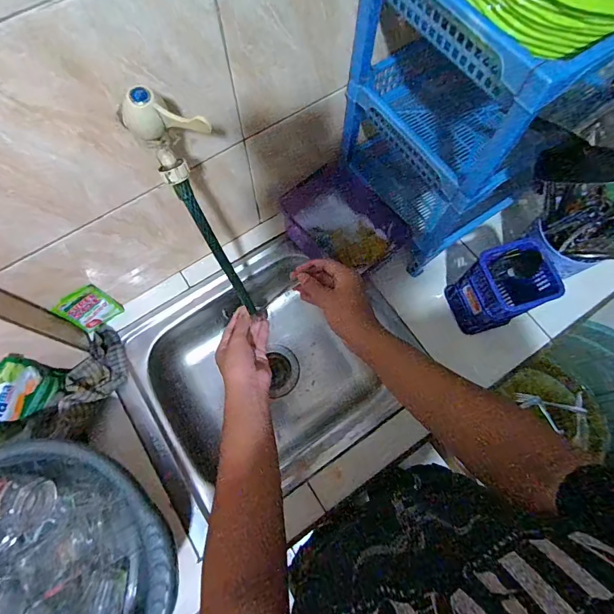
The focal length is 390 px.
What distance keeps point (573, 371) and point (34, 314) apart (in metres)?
1.186

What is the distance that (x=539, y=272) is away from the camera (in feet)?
2.041

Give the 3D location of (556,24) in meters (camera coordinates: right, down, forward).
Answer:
(0.233, -0.265, 0.358)

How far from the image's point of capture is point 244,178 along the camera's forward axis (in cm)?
64.0

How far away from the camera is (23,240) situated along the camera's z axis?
476mm

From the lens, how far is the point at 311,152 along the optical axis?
2.262 ft

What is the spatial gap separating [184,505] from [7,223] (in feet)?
1.636

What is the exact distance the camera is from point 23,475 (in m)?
0.544

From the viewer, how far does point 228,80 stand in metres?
0.459

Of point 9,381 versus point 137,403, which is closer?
point 9,381

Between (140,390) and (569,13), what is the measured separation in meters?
0.775

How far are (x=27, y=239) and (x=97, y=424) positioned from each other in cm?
34.0

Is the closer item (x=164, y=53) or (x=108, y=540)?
(x=164, y=53)

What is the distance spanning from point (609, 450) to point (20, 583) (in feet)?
4.017

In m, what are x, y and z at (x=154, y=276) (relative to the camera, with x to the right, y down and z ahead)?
(-0.292, -0.060, 0.735)

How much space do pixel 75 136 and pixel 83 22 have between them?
12.1cm

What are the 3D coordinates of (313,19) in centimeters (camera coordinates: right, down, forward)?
(0.7, -34.9, 45.1)

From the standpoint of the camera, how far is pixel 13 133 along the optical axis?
363 mm

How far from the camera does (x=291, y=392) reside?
82.7 cm

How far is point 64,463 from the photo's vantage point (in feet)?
1.895

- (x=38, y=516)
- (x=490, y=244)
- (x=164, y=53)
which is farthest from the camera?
(x=490, y=244)

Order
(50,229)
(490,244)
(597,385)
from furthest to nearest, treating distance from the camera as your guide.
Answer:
(597,385) → (490,244) → (50,229)

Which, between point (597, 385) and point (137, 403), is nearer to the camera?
point (137, 403)
